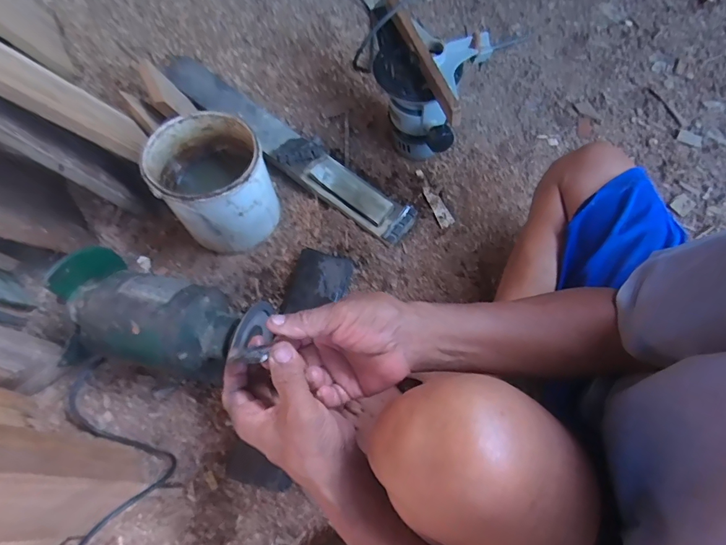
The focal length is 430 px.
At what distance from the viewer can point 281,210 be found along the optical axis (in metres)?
0.87

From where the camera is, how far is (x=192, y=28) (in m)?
1.07

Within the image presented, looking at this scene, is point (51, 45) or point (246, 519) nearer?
point (246, 519)

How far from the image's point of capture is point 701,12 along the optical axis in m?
0.91

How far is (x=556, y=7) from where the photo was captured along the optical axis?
100.1cm

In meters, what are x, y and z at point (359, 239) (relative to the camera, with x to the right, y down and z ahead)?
(-0.003, -0.060, 0.800)

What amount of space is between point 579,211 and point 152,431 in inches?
28.73

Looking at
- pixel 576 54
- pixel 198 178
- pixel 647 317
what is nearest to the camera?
pixel 647 317

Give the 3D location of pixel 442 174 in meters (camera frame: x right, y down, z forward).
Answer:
(0.164, -0.198, 0.850)

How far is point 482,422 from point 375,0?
1.18m

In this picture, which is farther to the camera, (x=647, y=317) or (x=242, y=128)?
(x=242, y=128)

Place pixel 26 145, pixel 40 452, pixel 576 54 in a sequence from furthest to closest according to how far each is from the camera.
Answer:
pixel 576 54 > pixel 26 145 > pixel 40 452

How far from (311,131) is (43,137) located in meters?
0.46

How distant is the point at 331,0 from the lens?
112.5cm

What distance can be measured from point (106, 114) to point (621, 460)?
2.881 ft

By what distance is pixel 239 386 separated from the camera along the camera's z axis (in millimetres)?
415

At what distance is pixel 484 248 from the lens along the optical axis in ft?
2.60

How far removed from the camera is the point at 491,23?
1.03m

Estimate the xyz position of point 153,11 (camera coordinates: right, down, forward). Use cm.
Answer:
(-50.0, -63.3, 110.1)

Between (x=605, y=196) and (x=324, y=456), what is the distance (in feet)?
1.59

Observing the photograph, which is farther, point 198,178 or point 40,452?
point 198,178

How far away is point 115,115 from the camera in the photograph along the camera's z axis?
0.80m

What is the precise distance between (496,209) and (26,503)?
2.644ft
